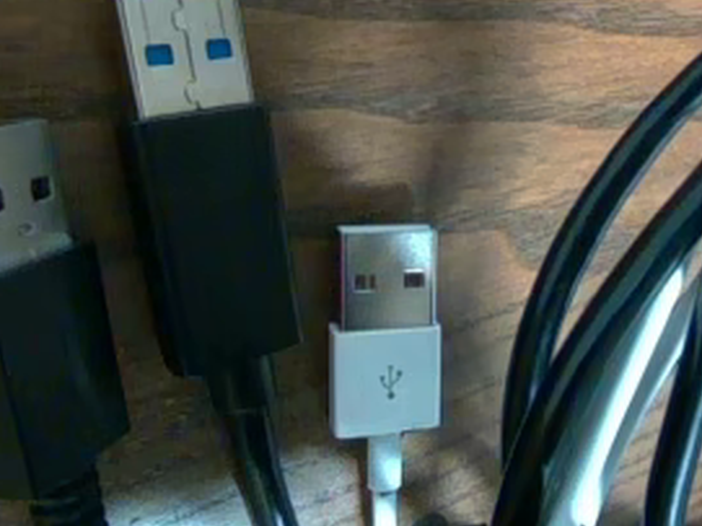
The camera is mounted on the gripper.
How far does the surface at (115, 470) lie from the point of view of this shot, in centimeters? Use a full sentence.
The estimated depth of the surface at (115, 470) from the camera is 10.0 cm.
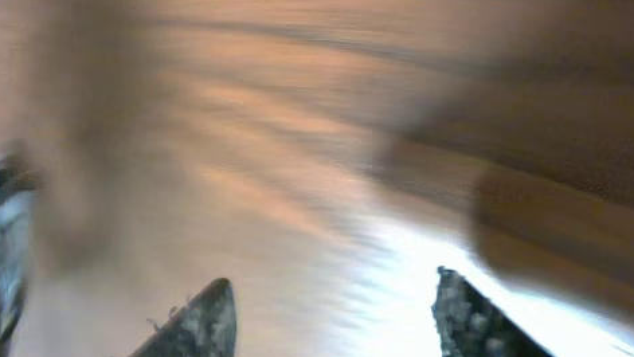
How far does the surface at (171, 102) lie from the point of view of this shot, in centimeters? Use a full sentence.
The estimated depth of the surface at (171, 102) from the camera is 16.7 cm.
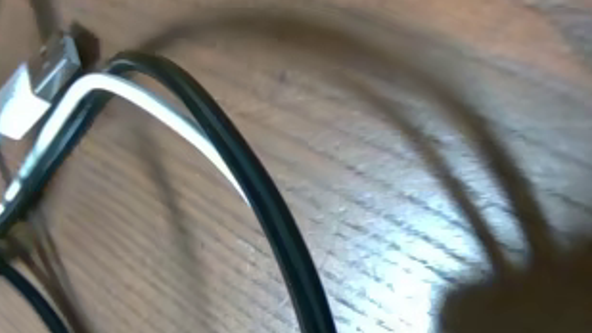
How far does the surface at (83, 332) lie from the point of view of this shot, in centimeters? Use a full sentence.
The estimated depth of the surface at (83, 332) from the camera is 17.3 cm.
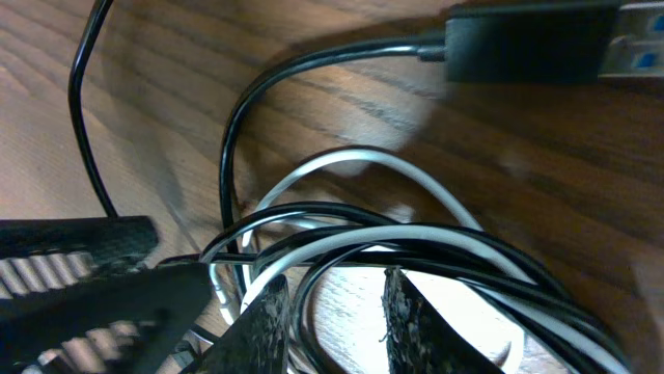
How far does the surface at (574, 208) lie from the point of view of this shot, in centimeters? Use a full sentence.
The estimated depth of the surface at (574, 208) from the camera is 7.7 cm.
